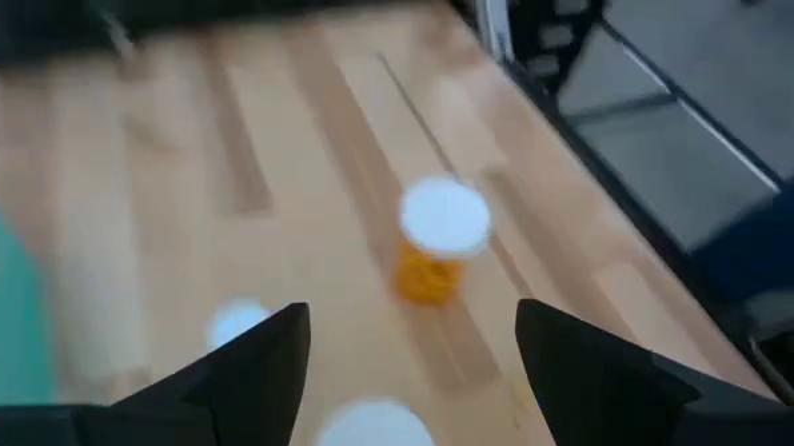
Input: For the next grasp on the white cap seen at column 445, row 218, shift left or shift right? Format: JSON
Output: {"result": "right"}
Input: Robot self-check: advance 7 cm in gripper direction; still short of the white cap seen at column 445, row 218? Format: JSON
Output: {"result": true}
